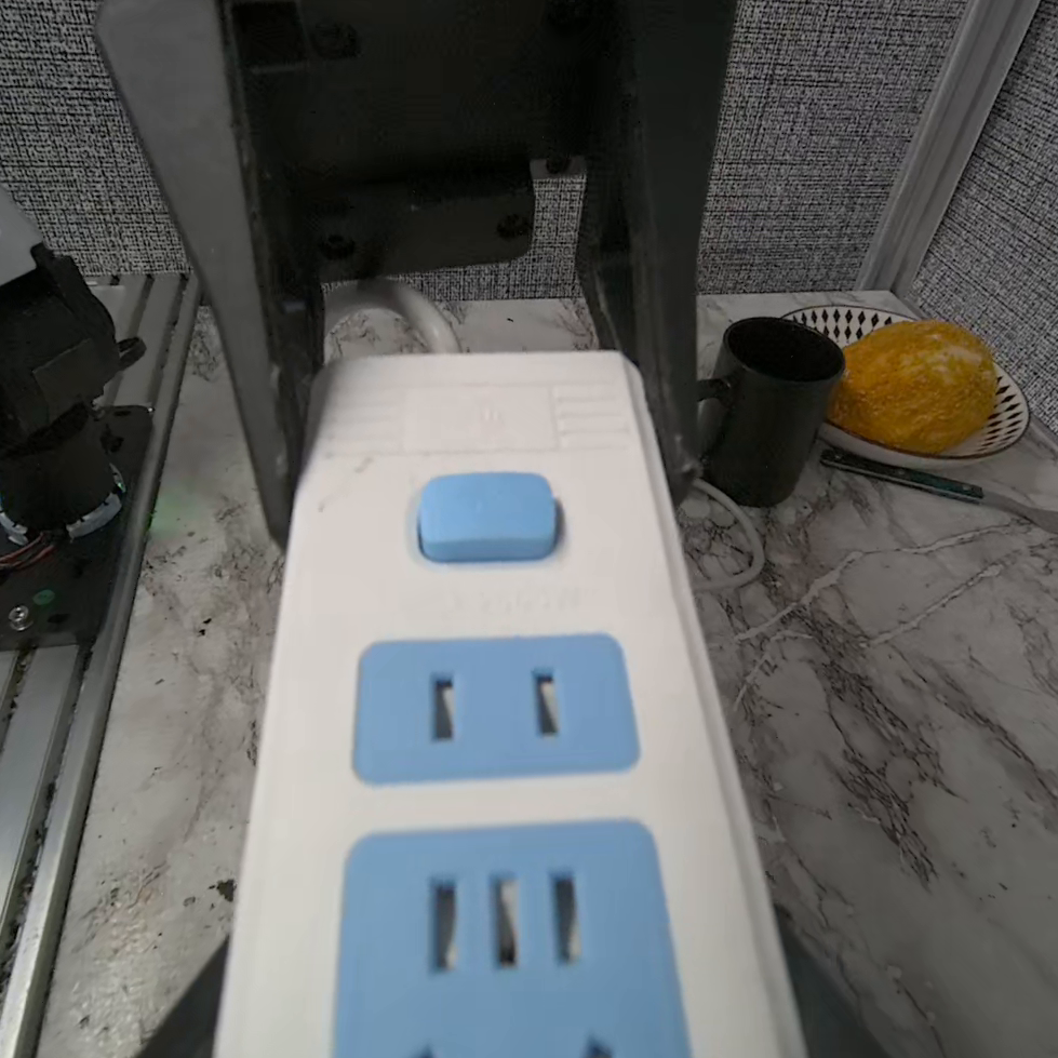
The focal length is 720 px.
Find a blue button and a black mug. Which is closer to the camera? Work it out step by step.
Blue button: pixel (491, 517), depth ≈ 11.2 cm
Black mug: pixel (764, 436), depth ≈ 51.2 cm
Depths: 11.2 < 51.2
Closer: blue button
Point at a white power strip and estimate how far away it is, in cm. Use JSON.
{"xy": [512, 1012], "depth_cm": 6.9}
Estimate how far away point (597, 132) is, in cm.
14.2
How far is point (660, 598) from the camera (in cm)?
10.5
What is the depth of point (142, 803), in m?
0.352
